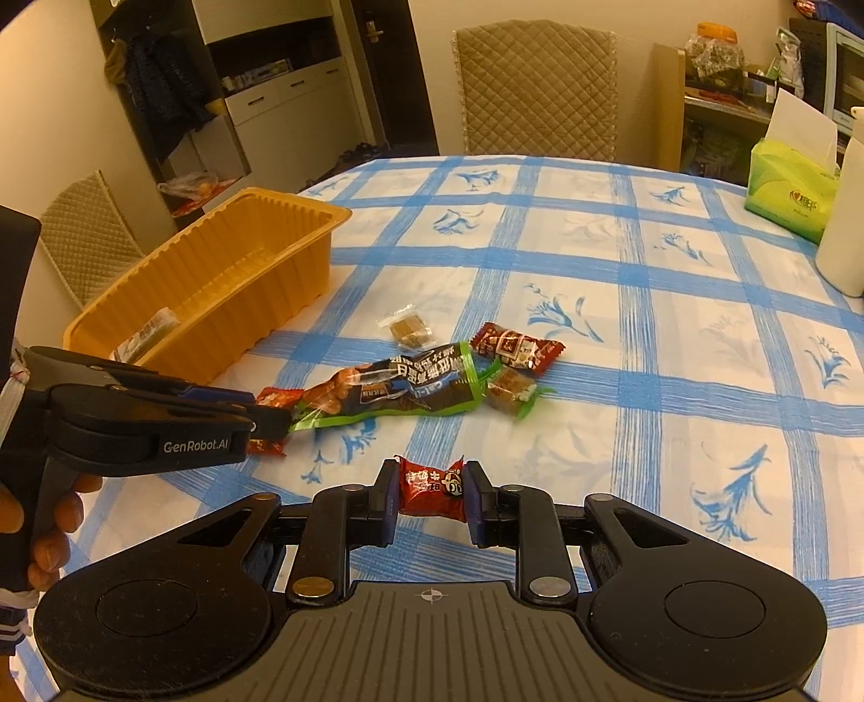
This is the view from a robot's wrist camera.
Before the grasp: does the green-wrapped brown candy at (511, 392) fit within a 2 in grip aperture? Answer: Yes
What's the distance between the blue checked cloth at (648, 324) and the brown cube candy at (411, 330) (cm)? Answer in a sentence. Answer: The distance of the blue checked cloth at (648, 324) from the brown cube candy at (411, 330) is about 15.9 cm.
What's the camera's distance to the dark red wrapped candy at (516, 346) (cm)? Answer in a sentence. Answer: The distance from the camera to the dark red wrapped candy at (516, 346) is 22.8 cm.
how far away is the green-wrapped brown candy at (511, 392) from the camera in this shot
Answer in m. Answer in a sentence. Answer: Along the camera's viewing axis, the green-wrapped brown candy at (511, 392) is 0.208 m out.
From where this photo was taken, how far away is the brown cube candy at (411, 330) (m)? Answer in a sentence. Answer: The estimated depth of the brown cube candy at (411, 330) from the camera is 0.259 m.
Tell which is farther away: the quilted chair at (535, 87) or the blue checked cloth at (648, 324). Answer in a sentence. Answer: Measured from the camera, the farther of the quilted chair at (535, 87) and the blue checked cloth at (648, 324) is the quilted chair.
